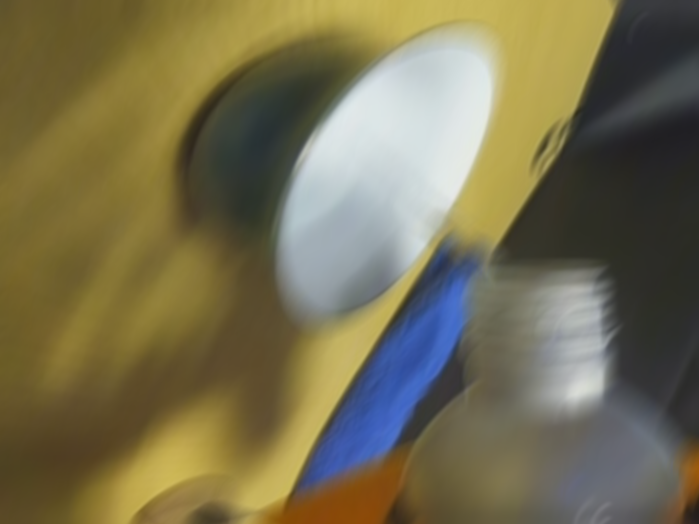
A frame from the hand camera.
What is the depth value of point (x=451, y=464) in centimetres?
8.8 cm

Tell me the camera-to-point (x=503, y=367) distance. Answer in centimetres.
8.7 cm

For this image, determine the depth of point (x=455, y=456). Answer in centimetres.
8.8 cm

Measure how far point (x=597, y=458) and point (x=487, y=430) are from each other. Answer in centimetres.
2.3 cm

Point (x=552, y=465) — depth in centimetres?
7.6 cm

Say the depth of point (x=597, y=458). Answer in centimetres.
7.5 cm

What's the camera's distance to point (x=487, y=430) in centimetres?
8.7 cm

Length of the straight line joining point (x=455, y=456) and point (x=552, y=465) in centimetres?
2.1 cm

